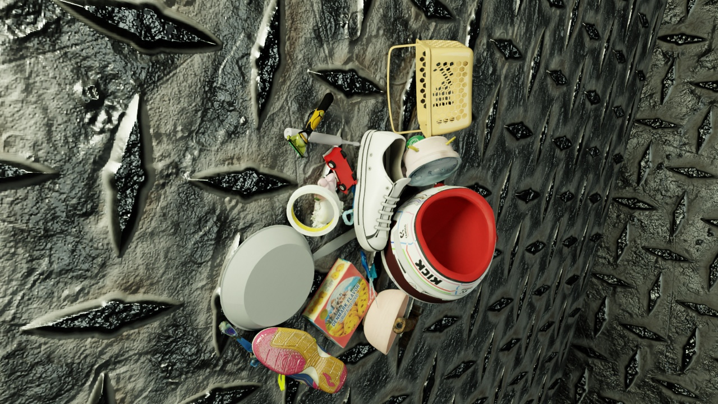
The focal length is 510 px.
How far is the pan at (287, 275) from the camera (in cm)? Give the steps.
Opposite edges: (224, 315), (353, 230)
Real span ≈ 29.1 cm
Span in the image = √((353 - 224)² + (315 - 230)²) = 154 px
Distance = focal length · real span / span in the image = 510 · 29.1 / 154 = 96.4 cm
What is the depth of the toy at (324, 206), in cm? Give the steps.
Opposite edges: (332, 172), (323, 226)
Real span ≈ 10.3 cm
Span in the image = √((332 - 323)² + (226 - 172)²) = 55 px
Distance = focal length · real span / span in the image = 510 · 10.3 / 55 = 95.5 cm
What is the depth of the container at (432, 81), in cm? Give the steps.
Opposite edges: (429, 39), (429, 137)
Real span ≈ 20.1 cm
Span in the image = 137 - 39 = 98 px
Distance = focal length · real span / span in the image = 510 · 20.1 / 98 = 104.6 cm
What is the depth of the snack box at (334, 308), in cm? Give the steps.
Opposite edges: (360, 272), (322, 331)
Real span ≈ 14.8 cm
Span in the image = √((360 - 322)² + (331 - 272)²) = 70 px
Distance = focal length · real span / span in the image = 510 · 14.8 / 70 = 107.8 cm
